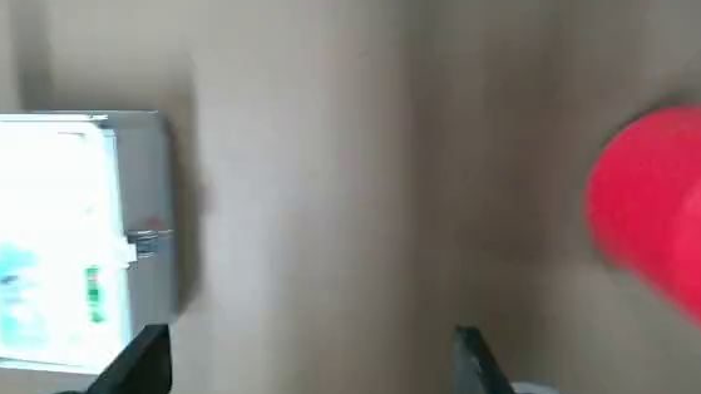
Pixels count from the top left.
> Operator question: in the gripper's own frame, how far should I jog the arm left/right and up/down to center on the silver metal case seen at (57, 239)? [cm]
left: 27.9 / down: 5.2
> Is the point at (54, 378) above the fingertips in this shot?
no
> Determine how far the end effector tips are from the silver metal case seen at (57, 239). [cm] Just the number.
42.3
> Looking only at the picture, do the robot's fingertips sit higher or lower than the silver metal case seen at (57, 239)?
lower
